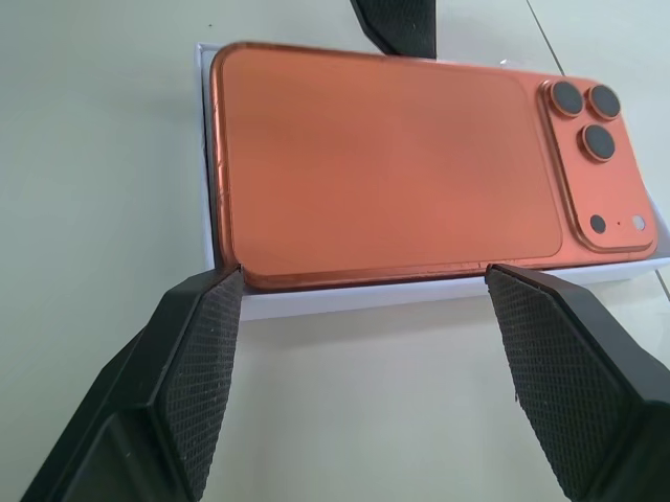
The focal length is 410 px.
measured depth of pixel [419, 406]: 12.9 cm
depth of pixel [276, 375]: 12.2 cm
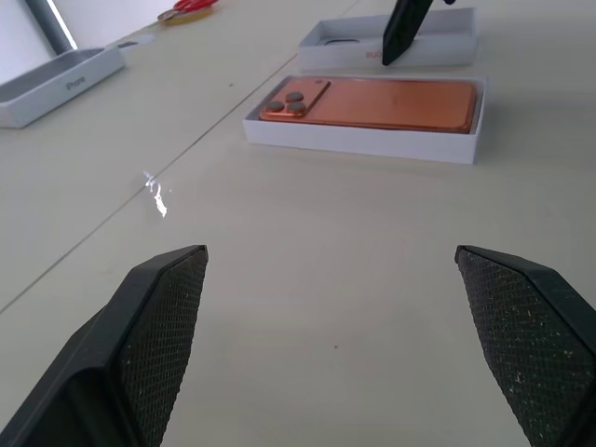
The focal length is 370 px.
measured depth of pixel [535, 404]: 7.0 cm
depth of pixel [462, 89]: 27.3 cm
